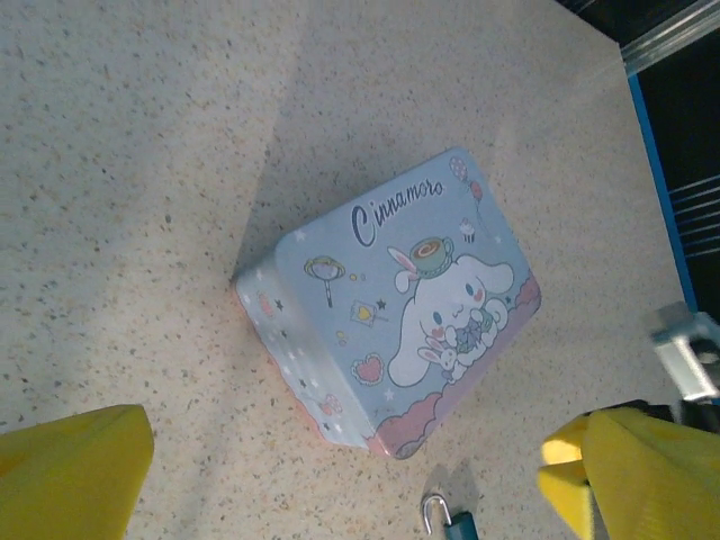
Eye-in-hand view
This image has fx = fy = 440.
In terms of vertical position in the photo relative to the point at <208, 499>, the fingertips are further up.
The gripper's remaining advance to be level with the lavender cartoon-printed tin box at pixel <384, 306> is 13.1 centimetres.
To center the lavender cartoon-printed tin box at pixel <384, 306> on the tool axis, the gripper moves 0.9 centimetres right and 5.0 centimetres down.
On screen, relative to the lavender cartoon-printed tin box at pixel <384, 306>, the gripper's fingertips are lower.
